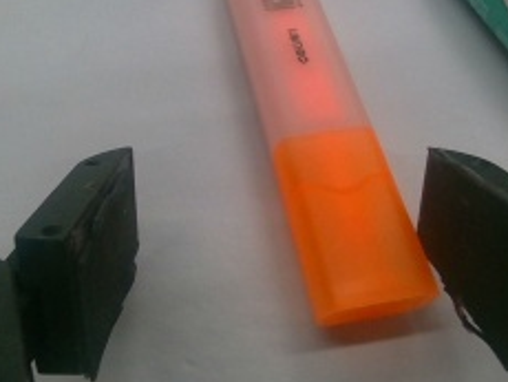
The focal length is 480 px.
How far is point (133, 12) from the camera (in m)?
0.154
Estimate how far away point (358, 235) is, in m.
0.096
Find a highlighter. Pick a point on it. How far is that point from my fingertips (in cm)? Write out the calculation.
Where the fingertips would meet: at (272, 183), depth ~ 11.2 cm
Highlighter: at (361, 255), depth ~ 9.4 cm
Ahead = object depth - fingertip depth = 9.4 - 11.2 = -1.8 cm
Right of the fingertips ~ 1.6 cm
Down from the fingertips ~ 1.4 cm
Straight-line distance = sqrt(ahead**2 + right**2 + down**2) = sqrt((-1.8)**2 + 1.6**2 + 1.4**2) = 2.8 cm
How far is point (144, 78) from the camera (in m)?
0.139
